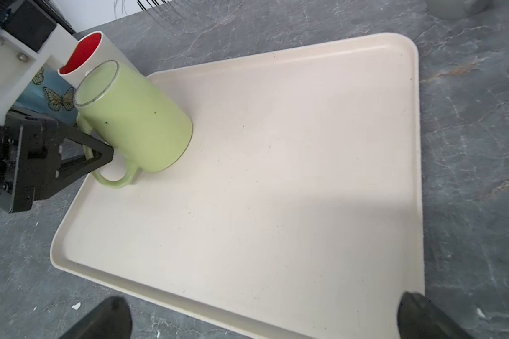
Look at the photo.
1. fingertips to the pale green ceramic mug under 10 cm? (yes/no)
no
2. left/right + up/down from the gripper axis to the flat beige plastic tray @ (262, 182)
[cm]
left by 0.3 cm / down by 5.8 cm
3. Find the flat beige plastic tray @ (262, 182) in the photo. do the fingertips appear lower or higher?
lower
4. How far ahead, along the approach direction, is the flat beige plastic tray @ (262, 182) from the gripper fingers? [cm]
16.3 cm
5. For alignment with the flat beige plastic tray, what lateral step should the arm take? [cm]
left by 0.3 cm
